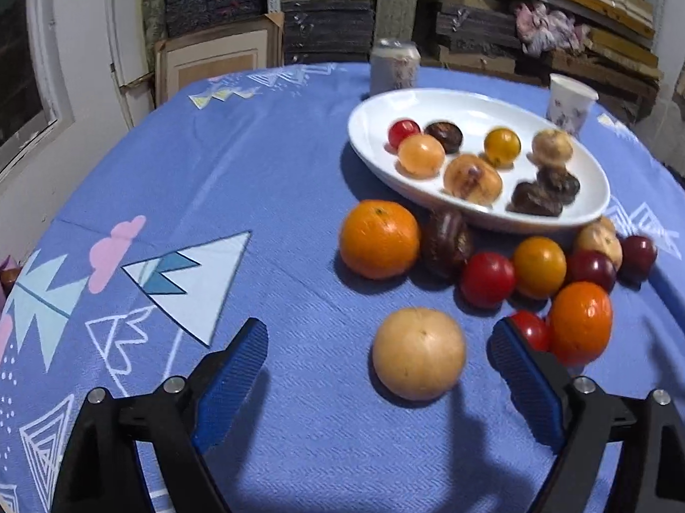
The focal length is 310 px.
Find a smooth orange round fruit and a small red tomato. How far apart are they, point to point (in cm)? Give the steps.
Smooth orange round fruit: pixel (379, 237), depth ~ 16.2 cm
Small red tomato: pixel (487, 277), depth ~ 15.8 cm
Offset in the image plane ~ 6.2 cm
Depth offset = 16.2 - 15.8 = 0.4 cm
Straight-line distance = sqrt(offset in the image plane**2 + depth offset**2) = sqrt(6.2**2 + 0.4**2) = 6.2 cm
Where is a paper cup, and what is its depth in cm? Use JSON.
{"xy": [571, 103], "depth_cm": 31.4}
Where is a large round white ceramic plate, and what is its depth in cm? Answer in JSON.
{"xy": [476, 112], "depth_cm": 34.7}
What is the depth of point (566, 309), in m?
0.133
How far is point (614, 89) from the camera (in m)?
1.034
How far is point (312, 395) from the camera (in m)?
0.134
